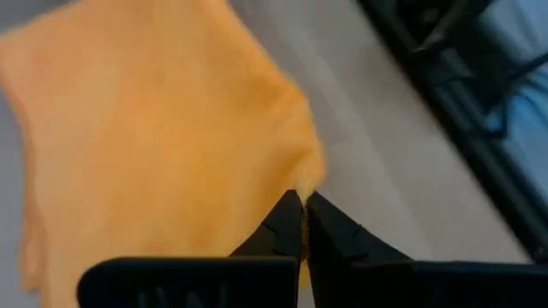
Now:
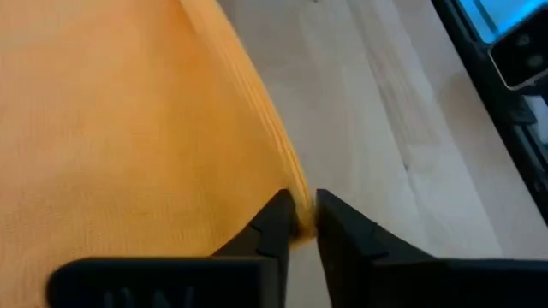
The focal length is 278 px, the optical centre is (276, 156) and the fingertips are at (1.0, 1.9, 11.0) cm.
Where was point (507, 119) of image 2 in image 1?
[427, 80]
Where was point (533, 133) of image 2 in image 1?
[456, 89]
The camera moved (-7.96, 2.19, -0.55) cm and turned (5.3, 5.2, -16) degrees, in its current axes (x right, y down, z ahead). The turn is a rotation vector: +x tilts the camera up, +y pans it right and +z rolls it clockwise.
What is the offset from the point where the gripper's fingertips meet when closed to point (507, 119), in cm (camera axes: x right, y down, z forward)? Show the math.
Same point in image 1: (427, 80)
Lens distortion: small
With the camera's turn undone = (427, 80) rotated by (-5.3, -5.2, 16) degrees = (405, 148)
Shift in x = 405 - 507 = -102 px
Pixels from centre = 405 - 276 = 129 px
Depth = (focal length * move right - pixels from centre * move ahead) / shift = (278 * (-7.96) - 129 * (-0.55)) / (-102) = (-2212.88 - (-70.95)) / (-102) = -2141.93 / (-102) = 21.0 cm
Right of the camera ~ 17.7 cm
Down from the camera ~ -2.9 cm
Offset = (right, down, depth) - fingertips = (17.7, -2.9, 21.0) - (1.0, 1.9, 11.0) = (16.7, -4.8, 10.0) cm
Between the fingers? no
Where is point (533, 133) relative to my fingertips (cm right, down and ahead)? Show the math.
Same point in image 1: (456, 89)
Lens distortion: small
With the camera's turn undone = (456, 89) rotated by (-5.3, -5.2, 16) degrees = (428, 163)
Shift in x = 428 - 533 = -105 px
Pixels from centre = 428 - 276 = 152 px
Depth = (focal length * move right - pixels from centre * move ahead) / shift = (278 * (-7.96) - 152 * (-0.55)) / (-105) = (-2212.88 - (-83.6)) / (-105) = -2129.28 / (-105) = 20.3 cm
Right of the camera ~ 19.0 cm
Down from the camera ~ -1.8 cm
Offset = (right, down, depth) - fingertips = (19.0, -1.8, 20.3) - (1.0, 1.9, 11.0) = (18.0, -3.7, 9.3) cm
Between the fingers? no
